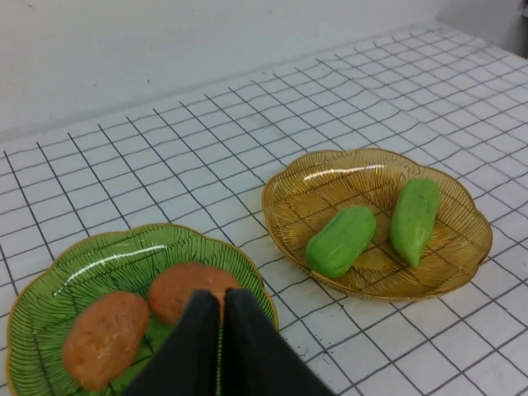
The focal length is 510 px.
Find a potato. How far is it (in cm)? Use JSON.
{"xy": [103, 343], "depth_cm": 42.8}
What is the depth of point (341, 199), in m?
0.658
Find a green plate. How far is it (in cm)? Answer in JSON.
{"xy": [117, 259], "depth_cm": 55.0}
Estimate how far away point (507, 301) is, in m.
0.539
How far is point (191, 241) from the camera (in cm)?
55.9
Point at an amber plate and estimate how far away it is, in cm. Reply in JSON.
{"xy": [330, 179], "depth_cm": 67.2}
